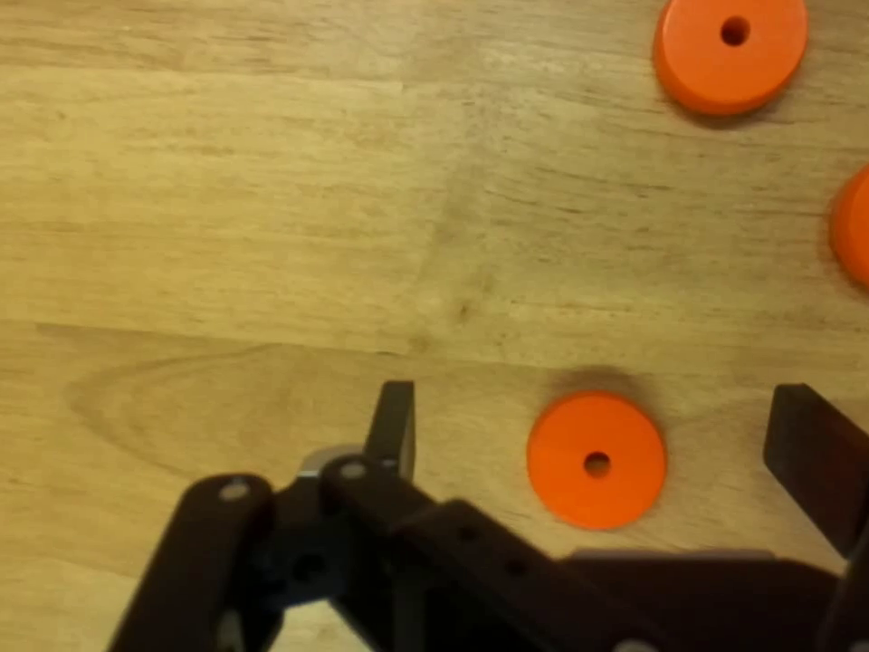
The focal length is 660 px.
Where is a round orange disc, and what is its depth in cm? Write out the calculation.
Location: (730, 42)
Edge pixels: (654, 57), (801, 57)
Size in pixels = 801 − 654 = 147 px
Actual size ≈ 3.5 cm
Distance = focal length × actual size ÷ size in pixels = 660 × 3.5 ÷ 147 = 15.7 cm
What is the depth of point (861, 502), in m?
0.126
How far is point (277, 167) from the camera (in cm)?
19.0
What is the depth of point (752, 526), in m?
0.181
